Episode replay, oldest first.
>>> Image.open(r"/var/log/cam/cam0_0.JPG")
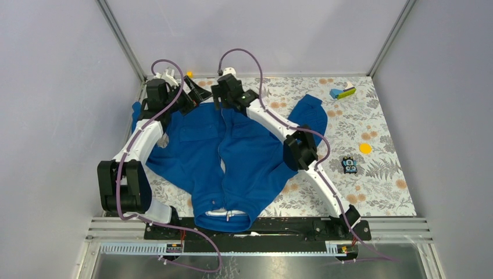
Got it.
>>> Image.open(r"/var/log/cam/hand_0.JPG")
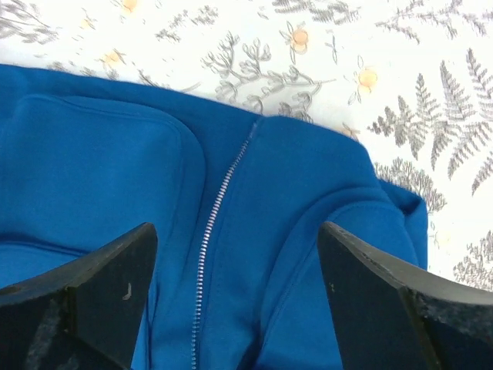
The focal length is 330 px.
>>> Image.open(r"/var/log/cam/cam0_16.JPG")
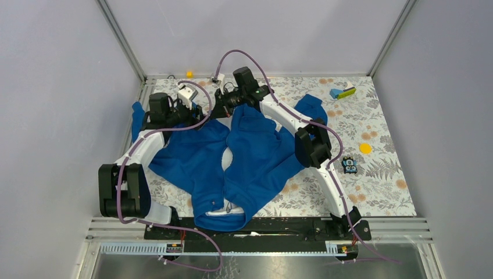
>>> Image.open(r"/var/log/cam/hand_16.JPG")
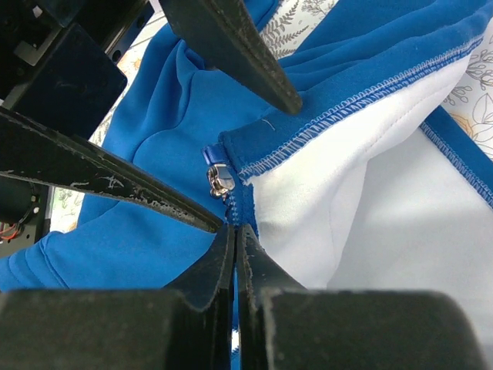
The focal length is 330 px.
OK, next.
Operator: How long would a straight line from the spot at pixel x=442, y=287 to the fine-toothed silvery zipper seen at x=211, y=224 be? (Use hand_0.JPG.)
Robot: 16.2 centimeters.
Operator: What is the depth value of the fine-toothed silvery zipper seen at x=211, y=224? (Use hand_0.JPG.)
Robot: 22.4 centimeters.
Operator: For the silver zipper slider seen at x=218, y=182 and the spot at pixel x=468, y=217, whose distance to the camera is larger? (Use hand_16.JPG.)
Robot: The spot at pixel x=468, y=217.
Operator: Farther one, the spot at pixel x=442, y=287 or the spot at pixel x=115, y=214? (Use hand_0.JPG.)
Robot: The spot at pixel x=115, y=214.
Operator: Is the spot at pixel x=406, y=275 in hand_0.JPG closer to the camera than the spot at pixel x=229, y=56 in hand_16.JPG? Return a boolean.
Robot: True
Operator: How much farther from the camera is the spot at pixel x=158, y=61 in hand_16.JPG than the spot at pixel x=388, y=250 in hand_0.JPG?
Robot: 17.7 centimeters.
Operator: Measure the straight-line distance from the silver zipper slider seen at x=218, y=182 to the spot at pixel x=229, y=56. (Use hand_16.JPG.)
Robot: 5.3 centimeters.
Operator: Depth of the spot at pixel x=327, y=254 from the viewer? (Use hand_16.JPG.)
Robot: 18.8 centimeters.
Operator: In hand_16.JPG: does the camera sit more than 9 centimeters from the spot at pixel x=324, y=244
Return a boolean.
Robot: True
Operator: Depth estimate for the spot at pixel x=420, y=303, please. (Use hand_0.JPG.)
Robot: 6.7 centimeters.
